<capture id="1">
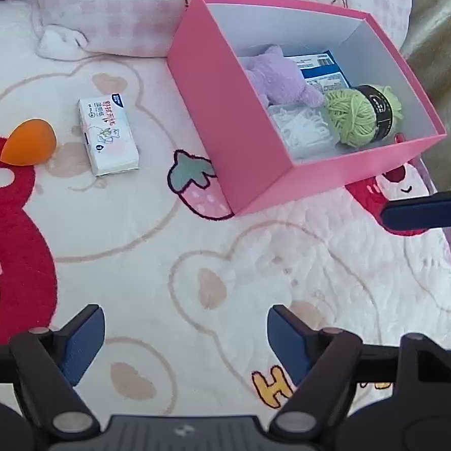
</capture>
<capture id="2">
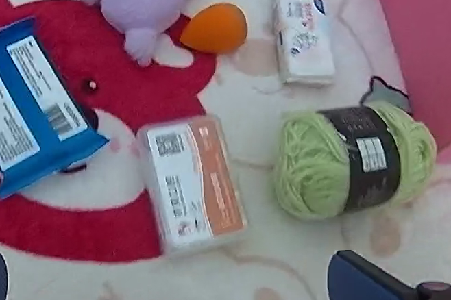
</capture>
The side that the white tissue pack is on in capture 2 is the right.
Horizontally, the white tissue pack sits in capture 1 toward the left.
